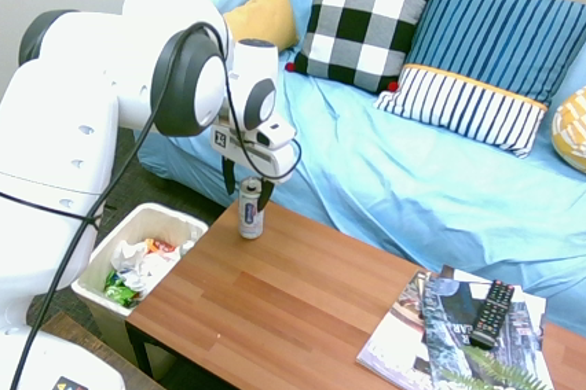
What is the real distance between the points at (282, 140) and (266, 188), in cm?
12.6
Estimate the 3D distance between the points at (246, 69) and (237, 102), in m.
0.066
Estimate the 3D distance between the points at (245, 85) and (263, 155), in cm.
18.9
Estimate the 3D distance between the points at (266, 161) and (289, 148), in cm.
5.2
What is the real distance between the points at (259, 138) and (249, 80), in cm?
13.8
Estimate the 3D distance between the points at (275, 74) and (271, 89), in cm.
6.8
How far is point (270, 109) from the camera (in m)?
0.943
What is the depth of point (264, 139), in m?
1.006
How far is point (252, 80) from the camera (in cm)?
90.3
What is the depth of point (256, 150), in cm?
106.2
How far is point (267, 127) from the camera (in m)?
1.015
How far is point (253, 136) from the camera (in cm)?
102.0
